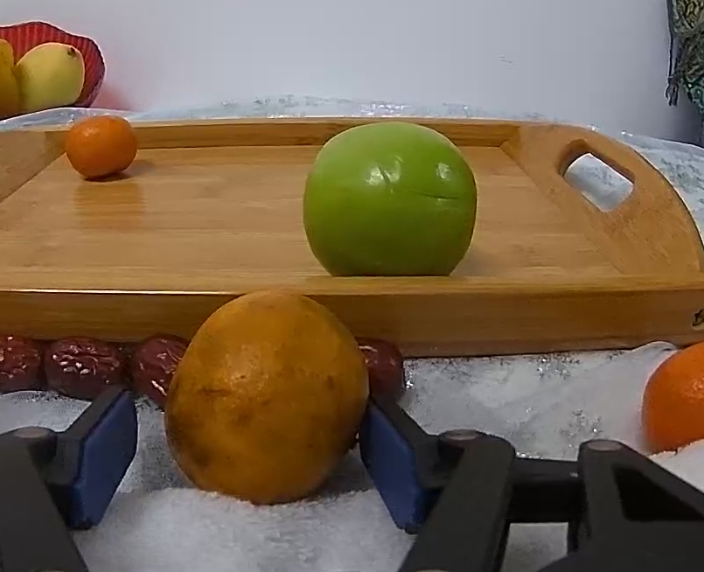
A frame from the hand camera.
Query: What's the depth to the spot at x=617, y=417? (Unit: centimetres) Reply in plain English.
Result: Relative to the camera, the spot at x=617, y=417 sits at a depth of 17.9 centimetres.
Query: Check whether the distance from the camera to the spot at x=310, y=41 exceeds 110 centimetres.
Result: No
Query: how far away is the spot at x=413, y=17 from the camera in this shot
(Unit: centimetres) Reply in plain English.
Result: The distance from the camera to the spot at x=413, y=17 is 71.6 centimetres.
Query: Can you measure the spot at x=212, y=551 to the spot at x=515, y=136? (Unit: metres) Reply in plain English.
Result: The spot at x=212, y=551 and the spot at x=515, y=136 sit about 0.360 metres from each other.
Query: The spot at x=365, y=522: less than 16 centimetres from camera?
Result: Yes
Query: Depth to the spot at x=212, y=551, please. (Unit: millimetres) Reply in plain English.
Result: From the lens, the spot at x=212, y=551 is about 109 millimetres away.
